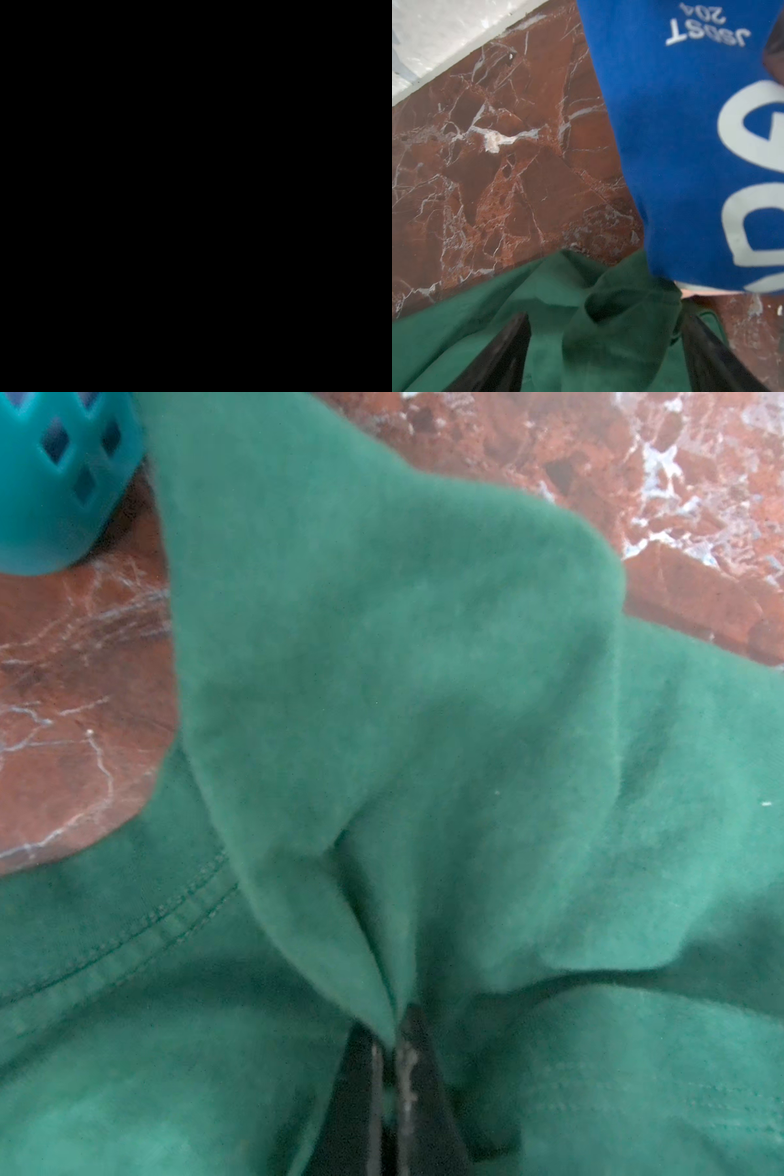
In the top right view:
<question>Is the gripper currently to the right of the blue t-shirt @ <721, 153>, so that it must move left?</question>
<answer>No.</answer>
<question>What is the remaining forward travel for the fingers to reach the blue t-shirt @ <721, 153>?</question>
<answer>It's 0.8cm.</answer>
